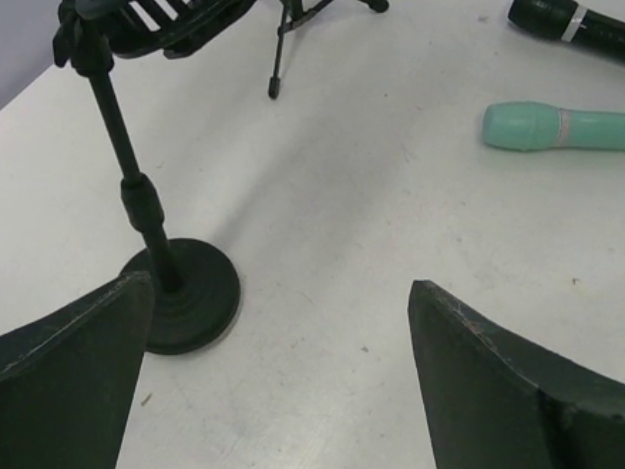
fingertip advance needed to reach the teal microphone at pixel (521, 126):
12.5 inches
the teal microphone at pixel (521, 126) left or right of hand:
Right
